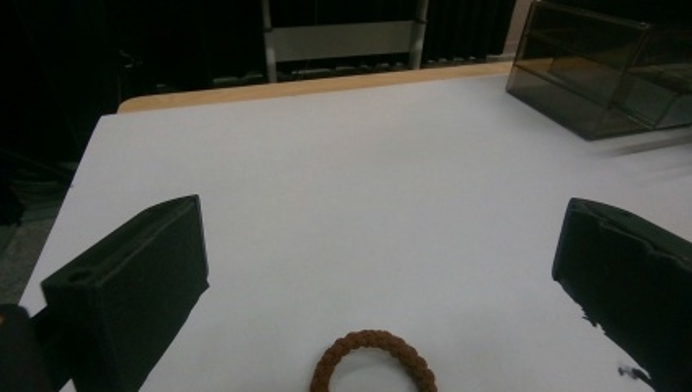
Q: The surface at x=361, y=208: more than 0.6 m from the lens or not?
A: No.
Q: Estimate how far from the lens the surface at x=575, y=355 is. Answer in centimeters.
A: 17.4 cm.
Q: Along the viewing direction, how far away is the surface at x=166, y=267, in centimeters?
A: 7.1 cm.
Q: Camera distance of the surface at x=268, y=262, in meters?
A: 0.217 m.
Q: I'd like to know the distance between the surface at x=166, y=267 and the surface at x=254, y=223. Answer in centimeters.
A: 17.6 cm.
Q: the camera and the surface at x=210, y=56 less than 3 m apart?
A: Yes.
